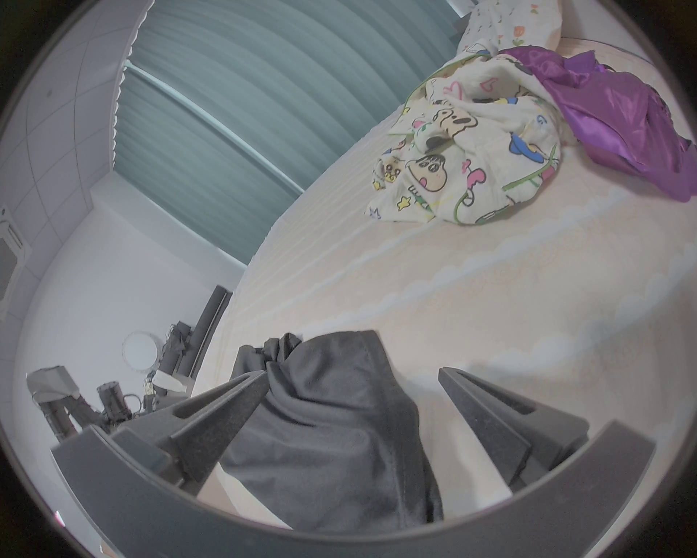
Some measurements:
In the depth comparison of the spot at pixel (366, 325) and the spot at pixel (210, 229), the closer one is the spot at pixel (366, 325).
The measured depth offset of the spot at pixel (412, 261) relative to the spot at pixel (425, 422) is 8.4 cm.
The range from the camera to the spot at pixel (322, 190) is 77.0 cm.
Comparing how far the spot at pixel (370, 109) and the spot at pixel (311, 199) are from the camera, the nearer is the spot at pixel (311, 199).
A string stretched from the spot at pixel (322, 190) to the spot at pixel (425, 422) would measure 84.2 cm.
